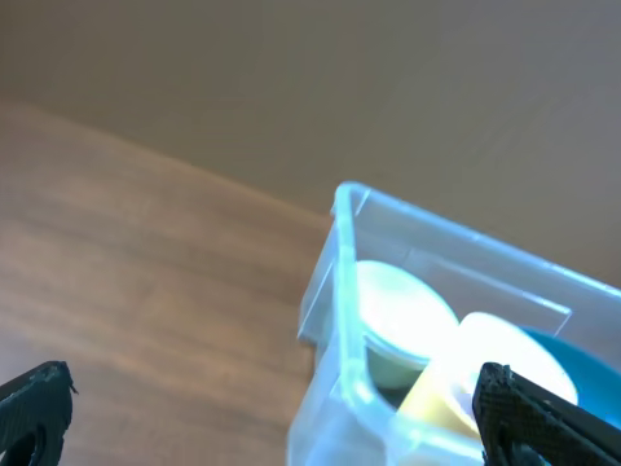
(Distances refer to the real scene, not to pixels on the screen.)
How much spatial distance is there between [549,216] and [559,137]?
0.407 feet

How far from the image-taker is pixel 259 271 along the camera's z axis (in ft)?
1.529

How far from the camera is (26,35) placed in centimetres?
52.9

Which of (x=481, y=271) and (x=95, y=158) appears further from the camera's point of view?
(x=95, y=158)

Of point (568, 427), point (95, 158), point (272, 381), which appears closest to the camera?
point (568, 427)

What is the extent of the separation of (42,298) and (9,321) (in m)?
0.031

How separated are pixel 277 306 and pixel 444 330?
160mm

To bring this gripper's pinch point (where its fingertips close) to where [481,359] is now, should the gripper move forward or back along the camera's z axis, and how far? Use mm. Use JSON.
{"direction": "forward", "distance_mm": 170}

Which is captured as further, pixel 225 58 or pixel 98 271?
pixel 225 58

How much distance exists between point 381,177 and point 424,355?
336mm

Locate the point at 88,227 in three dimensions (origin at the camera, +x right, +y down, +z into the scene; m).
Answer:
(-0.226, -0.006, 0.408)

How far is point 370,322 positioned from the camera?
34.8 centimetres

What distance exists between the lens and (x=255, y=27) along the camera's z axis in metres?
0.522

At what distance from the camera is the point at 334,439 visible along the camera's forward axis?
0.690 feet

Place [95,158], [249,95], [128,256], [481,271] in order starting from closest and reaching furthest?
[128,256] < [481,271] < [95,158] < [249,95]

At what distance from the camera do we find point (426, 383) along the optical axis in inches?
11.44

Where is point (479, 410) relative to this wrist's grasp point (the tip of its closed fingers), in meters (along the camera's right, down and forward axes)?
(0.047, 0.006, 0.002)

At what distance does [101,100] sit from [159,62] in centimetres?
10.5

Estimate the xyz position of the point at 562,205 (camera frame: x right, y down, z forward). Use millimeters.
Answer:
(369, -41, 649)

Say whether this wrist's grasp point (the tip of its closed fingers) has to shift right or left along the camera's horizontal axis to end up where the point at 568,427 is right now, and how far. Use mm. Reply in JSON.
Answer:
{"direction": "right", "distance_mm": 50}

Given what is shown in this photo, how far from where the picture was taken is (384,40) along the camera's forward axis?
0.530 meters

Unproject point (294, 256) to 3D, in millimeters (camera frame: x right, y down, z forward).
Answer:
(-21, 29, 519)

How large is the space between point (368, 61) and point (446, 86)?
10.8 centimetres

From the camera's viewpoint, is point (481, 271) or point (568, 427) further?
point (481, 271)

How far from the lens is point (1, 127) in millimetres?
494

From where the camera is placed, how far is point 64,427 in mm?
89

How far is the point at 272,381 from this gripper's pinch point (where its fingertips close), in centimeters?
26.7
